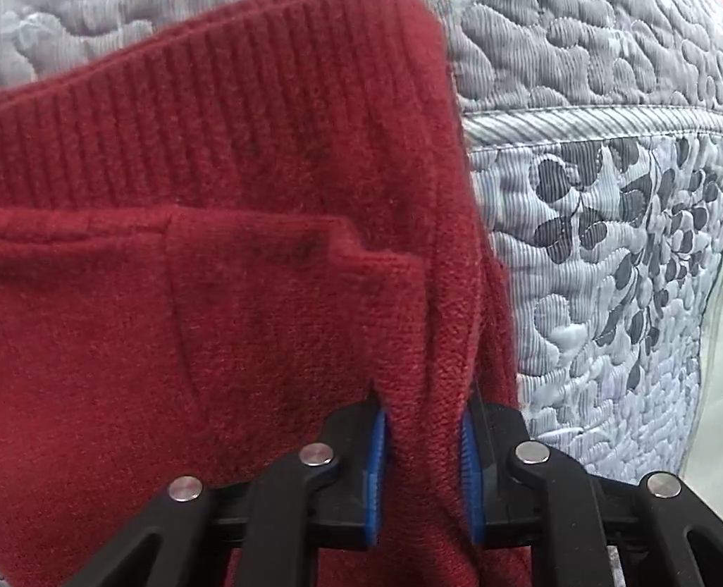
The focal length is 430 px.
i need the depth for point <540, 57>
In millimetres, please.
146 mm
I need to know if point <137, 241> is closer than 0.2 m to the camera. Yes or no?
yes
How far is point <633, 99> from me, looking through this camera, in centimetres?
16.2 cm
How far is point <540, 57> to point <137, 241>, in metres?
0.166 m
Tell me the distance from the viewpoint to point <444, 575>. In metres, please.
0.096 m
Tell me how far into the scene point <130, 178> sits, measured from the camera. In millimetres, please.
123 mm
